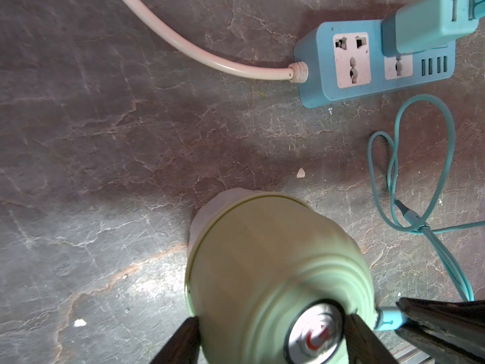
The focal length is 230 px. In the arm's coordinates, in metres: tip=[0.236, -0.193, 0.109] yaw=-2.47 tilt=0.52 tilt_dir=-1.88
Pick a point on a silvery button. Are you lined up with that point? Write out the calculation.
Silvery button: at (314, 336)
Spot straight below the gripper: (272, 327)
Error right in the image ≈ 0.011 m
Error up in the image ≈ 0.003 m
Image right, in the arm's axes = (cos(yaw), sin(yaw)) = (cos(-2.47), sin(-2.47)) = (-0.783, -0.622)
Image up, in the arm's axes = (-sin(yaw), cos(yaw)) = (0.622, -0.783)
Move = error right * image right + error up * image up = 0.011 * (-0.783, -0.622) + 0.003 * (0.622, -0.783) = (-0.007, -0.009) m
Target = tip + move = (0.236, -0.193) + (-0.007, -0.009) = (0.229, -0.202) m
Length of the move = sqrt((-0.007)^2 + (-0.009)^2) = 0.011 m
Lined up (within 0.02 m)? 0.011 < 0.02, so yes
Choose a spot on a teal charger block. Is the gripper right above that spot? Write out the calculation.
Teal charger block: at (432, 28)
Spot straight below the gripper: (272, 327)
Error right in the image ≈ 0.128 m
Error up in the image ≈ 0.141 m
Image right, in the arm's axes = (cos(yaw), sin(yaw)) = (cos(-2.47), sin(-2.47)) = (-0.783, -0.622)
Image up, in the arm's axes = (-sin(yaw), cos(yaw)) = (0.622, -0.783)
Move = error right * image right + error up * image up = 0.128 * (-0.783, -0.622) + 0.141 * (0.622, -0.783) = (-0.013, -0.190) m
Target = tip + move = (0.236, -0.193) + (-0.013, -0.190) = (0.223, -0.383) m
Length of the move = sqrt((-0.013)^2 + (-0.190)^2) = 0.190 m
Lined up (within 0.02 m)? 0.190 >= 0.02, so no
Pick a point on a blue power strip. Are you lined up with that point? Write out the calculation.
Blue power strip: at (377, 89)
Spot straight below the gripper: (272, 327)
Error right in the image ≈ 0.127 m
Error up in the image ≈ 0.115 m
Image right, in the arm's axes = (cos(yaw), sin(yaw)) = (cos(-2.47), sin(-2.47)) = (-0.783, -0.622)
Image up, in the arm's axes = (-sin(yaw), cos(yaw)) = (0.622, -0.783)
Move = error right * image right + error up * image up = 0.127 * (-0.783, -0.622) + 0.115 * (0.622, -0.783) = (-0.028, -0.169) m
Target = tip + move = (0.236, -0.193) + (-0.028, -0.169) = (0.208, -0.362) m
Length of the move = sqrt((-0.028)^2 + (-0.169)^2) = 0.171 m
Lined up (within 0.02 m)? 0.171 >= 0.02, so no
